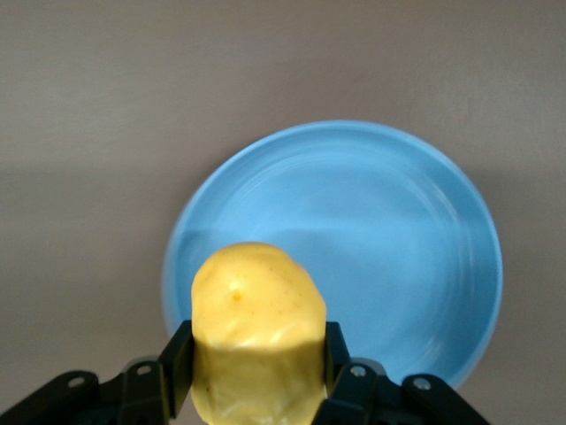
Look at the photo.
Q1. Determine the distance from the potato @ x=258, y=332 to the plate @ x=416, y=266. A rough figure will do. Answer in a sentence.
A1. I get 0.14 m.

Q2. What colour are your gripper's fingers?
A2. Your gripper's fingers are black.

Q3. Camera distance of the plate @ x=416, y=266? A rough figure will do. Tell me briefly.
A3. 0.22 m, roughly.

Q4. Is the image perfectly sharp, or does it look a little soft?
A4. The image looks a little soft and slightly blurry.

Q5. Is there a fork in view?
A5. No, there isn't one.

